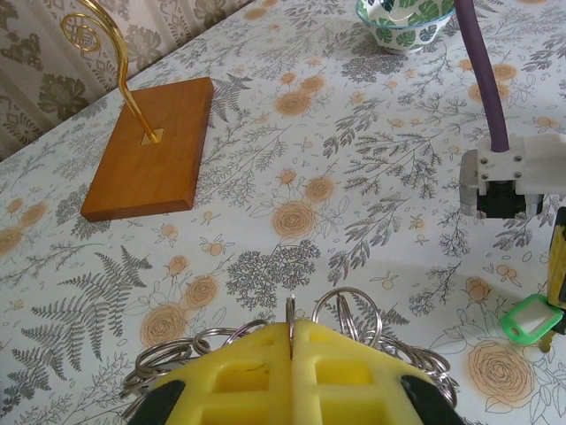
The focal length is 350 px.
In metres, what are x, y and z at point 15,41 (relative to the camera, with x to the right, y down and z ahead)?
(-0.344, -0.218, 0.435)

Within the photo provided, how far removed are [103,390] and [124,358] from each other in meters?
0.026

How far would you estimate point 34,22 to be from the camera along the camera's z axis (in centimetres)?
43.8

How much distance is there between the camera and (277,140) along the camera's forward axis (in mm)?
393

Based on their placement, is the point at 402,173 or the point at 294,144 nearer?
the point at 402,173

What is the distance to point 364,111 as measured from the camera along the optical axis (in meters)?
0.394

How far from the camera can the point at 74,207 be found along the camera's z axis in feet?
1.288

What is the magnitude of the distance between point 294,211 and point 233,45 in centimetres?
34.4

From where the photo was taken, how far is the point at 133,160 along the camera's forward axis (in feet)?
1.290

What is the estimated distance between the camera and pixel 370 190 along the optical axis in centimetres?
32.8

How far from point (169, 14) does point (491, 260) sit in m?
0.568

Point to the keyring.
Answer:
(371, 310)

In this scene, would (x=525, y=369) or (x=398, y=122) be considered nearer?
(x=525, y=369)

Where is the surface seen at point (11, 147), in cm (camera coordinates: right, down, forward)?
(-39.3, -9.4, 48.7)

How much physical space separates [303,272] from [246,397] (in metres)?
0.235

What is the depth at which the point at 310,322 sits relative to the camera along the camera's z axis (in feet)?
0.291

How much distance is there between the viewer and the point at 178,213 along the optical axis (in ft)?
1.173

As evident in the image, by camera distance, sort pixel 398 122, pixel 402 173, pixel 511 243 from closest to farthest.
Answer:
pixel 511 243 < pixel 402 173 < pixel 398 122
